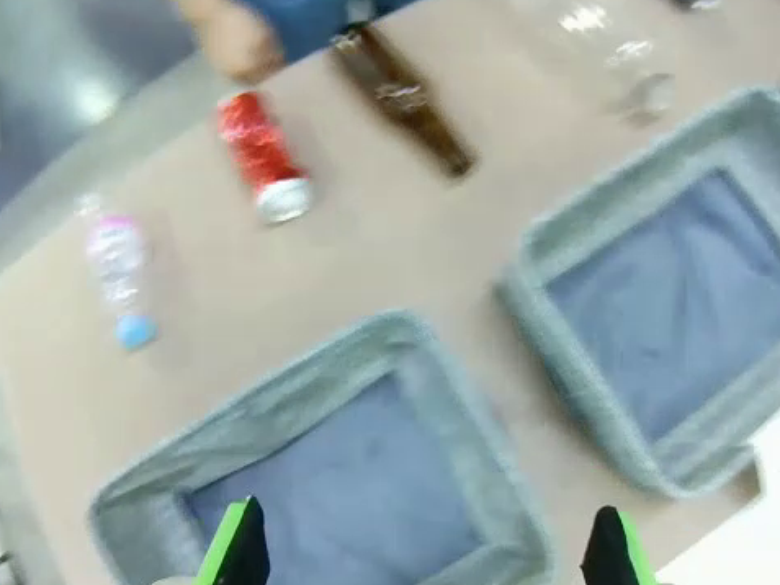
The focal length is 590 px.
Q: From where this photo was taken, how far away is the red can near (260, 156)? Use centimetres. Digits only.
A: 49
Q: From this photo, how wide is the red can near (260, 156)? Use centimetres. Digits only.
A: 5
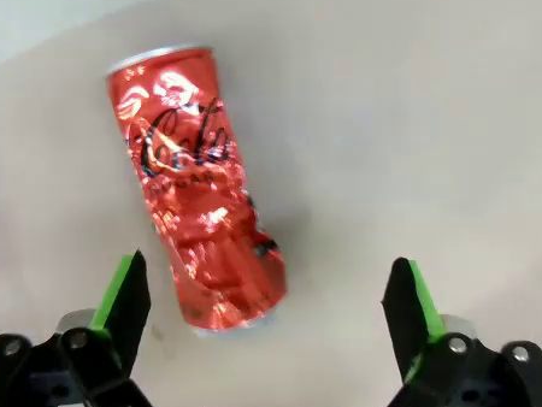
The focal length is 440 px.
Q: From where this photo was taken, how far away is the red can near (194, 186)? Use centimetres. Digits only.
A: 18
